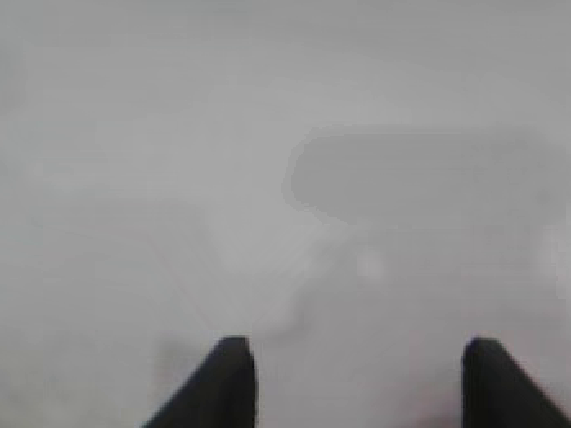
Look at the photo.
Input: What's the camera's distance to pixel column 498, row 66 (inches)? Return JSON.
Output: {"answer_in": 9.5}
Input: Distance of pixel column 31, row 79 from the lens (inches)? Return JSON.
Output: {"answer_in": 10.9}
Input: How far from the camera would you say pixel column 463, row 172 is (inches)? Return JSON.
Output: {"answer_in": 9.5}
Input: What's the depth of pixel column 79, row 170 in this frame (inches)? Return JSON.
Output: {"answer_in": 10.7}
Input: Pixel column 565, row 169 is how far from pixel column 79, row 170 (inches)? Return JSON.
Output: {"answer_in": 5.9}
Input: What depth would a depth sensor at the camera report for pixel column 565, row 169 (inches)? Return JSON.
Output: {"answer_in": 9.3}
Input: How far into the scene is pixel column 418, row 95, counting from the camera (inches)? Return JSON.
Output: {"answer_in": 9.7}
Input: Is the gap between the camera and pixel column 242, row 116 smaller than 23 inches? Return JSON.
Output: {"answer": true}
